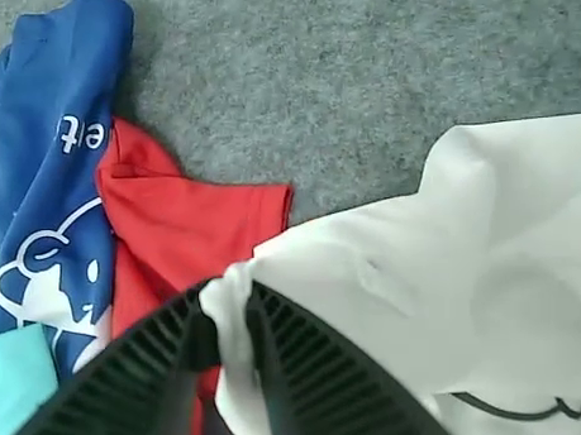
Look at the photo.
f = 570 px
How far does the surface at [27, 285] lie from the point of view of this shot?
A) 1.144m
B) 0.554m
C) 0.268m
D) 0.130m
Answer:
C
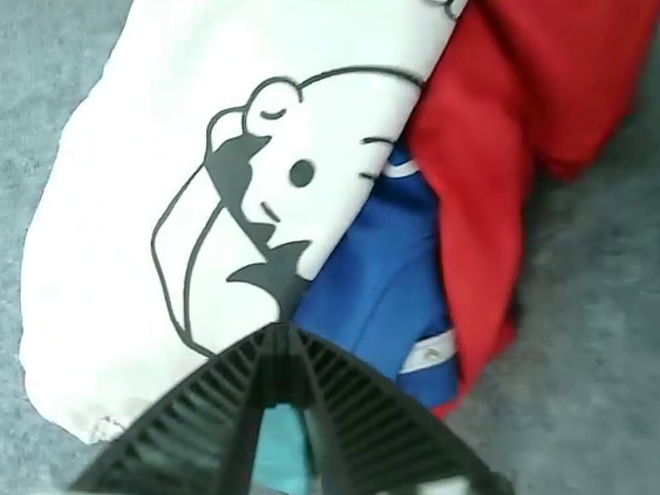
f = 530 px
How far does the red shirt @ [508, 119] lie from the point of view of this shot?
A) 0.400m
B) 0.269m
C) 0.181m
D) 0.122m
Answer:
C
